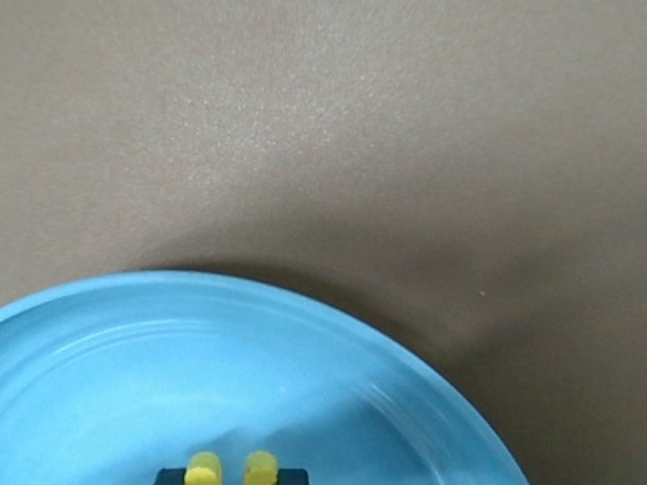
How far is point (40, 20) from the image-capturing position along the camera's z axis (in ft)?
0.54

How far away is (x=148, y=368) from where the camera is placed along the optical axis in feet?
0.55

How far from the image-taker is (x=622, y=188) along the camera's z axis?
165mm

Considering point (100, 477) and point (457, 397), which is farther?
point (100, 477)

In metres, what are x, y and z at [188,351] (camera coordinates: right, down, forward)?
(-0.037, 0.029, 0.164)

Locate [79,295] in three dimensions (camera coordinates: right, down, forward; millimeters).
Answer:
(-59, 13, 145)

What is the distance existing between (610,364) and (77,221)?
0.15 metres

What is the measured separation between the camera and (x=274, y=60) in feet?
0.54

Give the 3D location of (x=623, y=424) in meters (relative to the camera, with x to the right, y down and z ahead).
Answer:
(0.080, 0.049, 0.171)

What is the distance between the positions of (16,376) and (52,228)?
0.141ft

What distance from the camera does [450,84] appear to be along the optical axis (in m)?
0.16

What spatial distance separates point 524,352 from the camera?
17.0 cm

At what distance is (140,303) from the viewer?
0.16 m

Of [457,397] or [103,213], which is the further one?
[103,213]

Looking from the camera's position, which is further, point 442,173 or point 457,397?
point 442,173

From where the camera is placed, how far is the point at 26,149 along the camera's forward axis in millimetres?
168

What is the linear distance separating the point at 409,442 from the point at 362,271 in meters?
0.05

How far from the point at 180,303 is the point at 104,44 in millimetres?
73

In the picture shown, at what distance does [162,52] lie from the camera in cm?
16.4

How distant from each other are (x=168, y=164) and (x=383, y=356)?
0.252ft

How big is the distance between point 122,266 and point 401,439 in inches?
3.54
